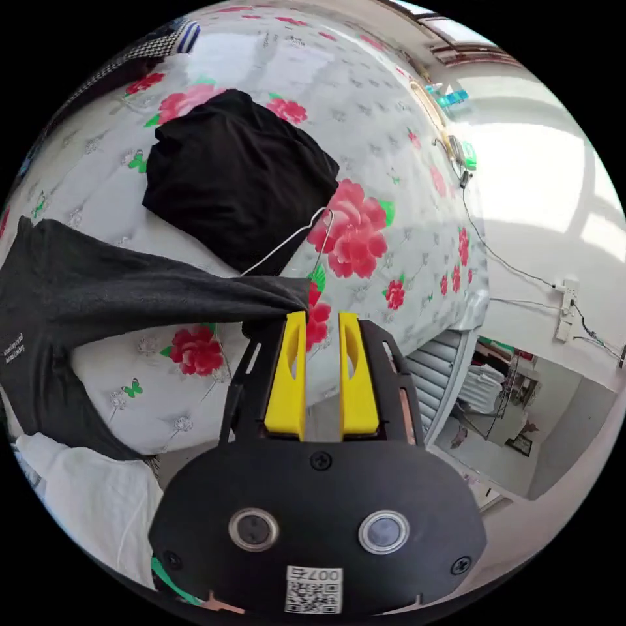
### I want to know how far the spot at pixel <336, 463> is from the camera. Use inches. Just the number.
1.7

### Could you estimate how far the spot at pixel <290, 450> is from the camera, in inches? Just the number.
1.8

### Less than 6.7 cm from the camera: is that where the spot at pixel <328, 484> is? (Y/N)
Y

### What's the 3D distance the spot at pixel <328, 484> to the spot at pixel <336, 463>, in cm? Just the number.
0.7

